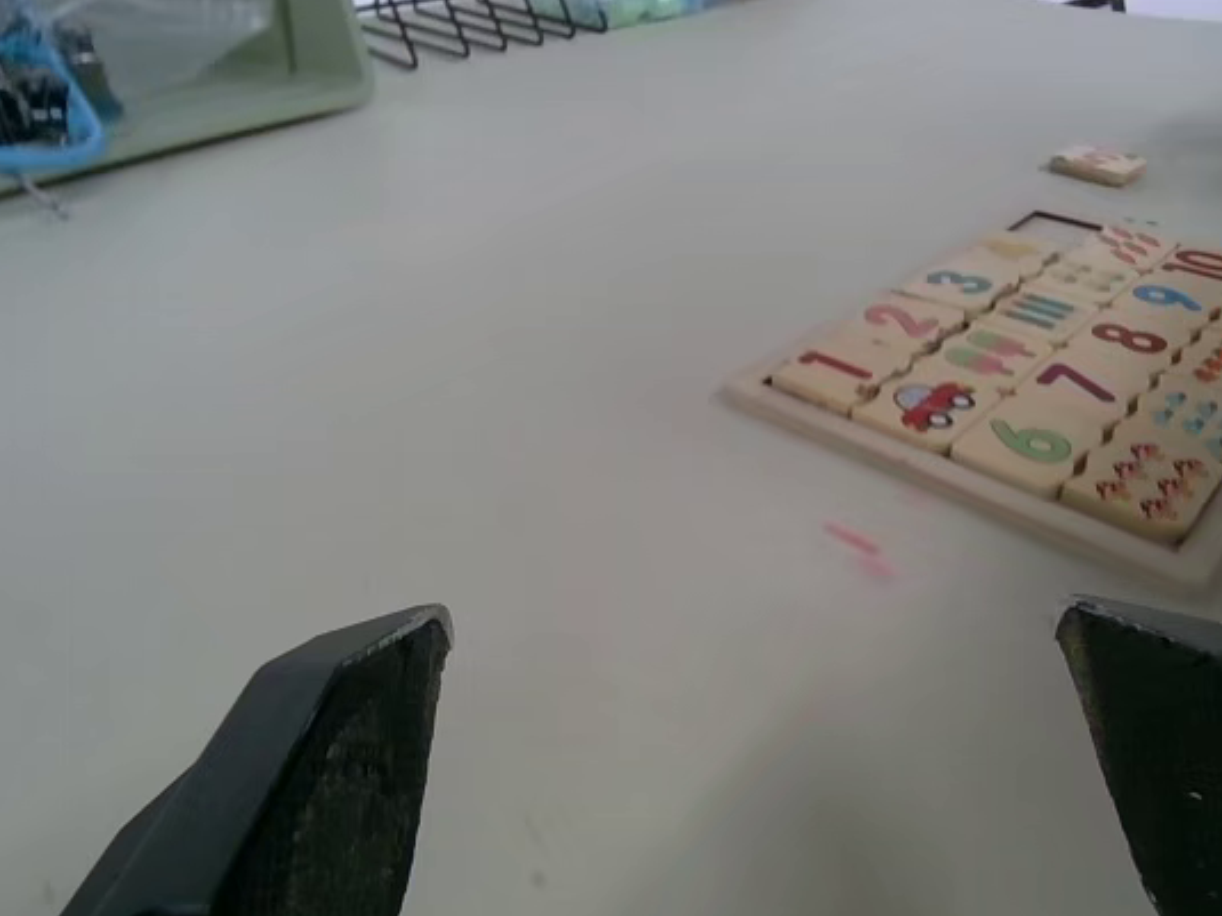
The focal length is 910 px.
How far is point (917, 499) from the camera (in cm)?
21.5
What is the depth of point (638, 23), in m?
0.654
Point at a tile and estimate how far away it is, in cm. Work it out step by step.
Pixel: (1028, 442)
Endpoints: (978, 420), (1080, 462)
Span in the image = √((1080 − 978)² + (462 − 420)²) = 110 px
Real span ≈ 2.7 cm
Depth = focal length × real span / span in the image = 910 × 2.7 / 110 = 22.3 cm
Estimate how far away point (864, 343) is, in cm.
26.6
